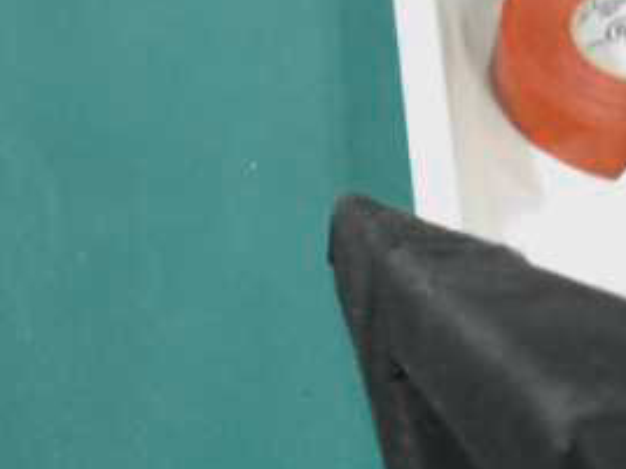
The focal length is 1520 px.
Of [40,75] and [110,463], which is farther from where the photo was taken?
[40,75]

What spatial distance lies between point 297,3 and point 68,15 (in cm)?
6.7

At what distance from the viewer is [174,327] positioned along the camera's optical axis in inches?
14.56

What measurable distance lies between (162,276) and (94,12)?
0.097 m

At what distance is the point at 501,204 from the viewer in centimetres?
39.7

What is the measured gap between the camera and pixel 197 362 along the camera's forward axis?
0.364 m

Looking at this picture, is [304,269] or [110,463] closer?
[110,463]

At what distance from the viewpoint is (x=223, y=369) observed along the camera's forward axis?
363mm

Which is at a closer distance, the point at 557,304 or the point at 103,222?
the point at 557,304

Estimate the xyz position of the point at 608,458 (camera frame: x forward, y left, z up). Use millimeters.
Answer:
(88, -17, -13)

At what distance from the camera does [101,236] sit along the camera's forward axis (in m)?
0.386

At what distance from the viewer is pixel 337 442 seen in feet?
1.161

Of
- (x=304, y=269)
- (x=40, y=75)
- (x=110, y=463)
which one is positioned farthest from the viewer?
(x=40, y=75)

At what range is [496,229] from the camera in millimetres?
391

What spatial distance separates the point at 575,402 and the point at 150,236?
297 mm

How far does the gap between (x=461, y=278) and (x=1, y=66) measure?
1.044 feet

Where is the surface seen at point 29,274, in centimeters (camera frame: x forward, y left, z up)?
(37.7, 7.1, -1.0)

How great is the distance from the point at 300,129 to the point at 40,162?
0.232ft

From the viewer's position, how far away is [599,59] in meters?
0.431

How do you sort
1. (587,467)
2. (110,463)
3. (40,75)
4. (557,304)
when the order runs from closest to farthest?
(587,467) < (557,304) < (110,463) < (40,75)

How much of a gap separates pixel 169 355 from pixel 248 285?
0.094ft

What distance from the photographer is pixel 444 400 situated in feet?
0.390

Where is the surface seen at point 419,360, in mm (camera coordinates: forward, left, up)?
(125, -9, -10)
